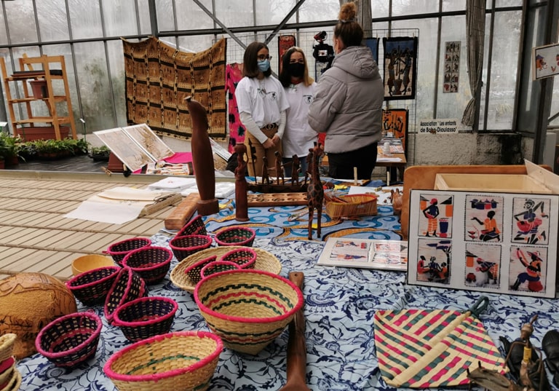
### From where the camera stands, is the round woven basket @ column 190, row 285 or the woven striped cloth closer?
the woven striped cloth

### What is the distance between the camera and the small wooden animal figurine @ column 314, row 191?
1.46 metres

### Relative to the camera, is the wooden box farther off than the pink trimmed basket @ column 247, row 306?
yes

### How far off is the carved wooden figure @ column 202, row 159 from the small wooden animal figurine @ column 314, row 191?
0.40 metres

